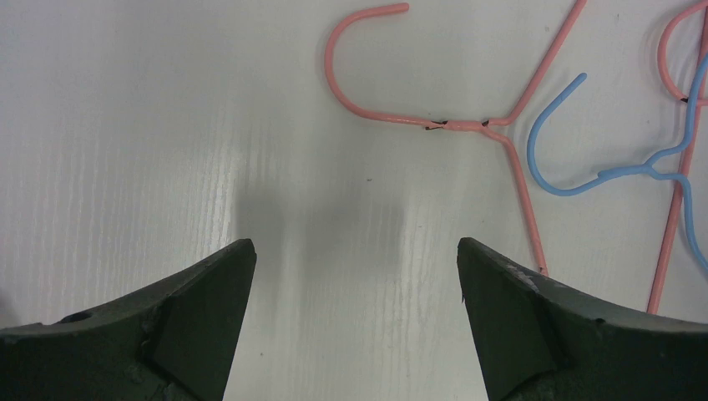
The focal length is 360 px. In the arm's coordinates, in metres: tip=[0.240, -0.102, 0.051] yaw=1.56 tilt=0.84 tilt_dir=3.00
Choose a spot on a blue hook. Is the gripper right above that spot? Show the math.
Blue hook: pixel (640, 169)
Spot straight below the gripper: (344, 233)
Offset right in the picture ~ 0.174 m
Offset up in the picture ~ 0.033 m
Picture right, in the arm's axes = (cos(yaw), sin(yaw)) = (cos(1.56), sin(1.56)) = (0.011, 1.000)
Picture up, in the arm's axes = (-sin(yaw), cos(yaw)) = (-1.000, 0.011)
Move = offset right * picture right + offset up * picture up = 0.174 * (0.011, 1.000) + 0.033 * (-1.000, 0.011) = (-0.031, 0.174) m
Goal = tip + move = (0.240, -0.102) + (-0.031, 0.174) = (0.209, 0.072) m
Distance to move = sqrt((-0.031)**2 + 0.174**2) = 0.177 m
Lined up (within 0.02 m)? 0.177 >= 0.02, so no
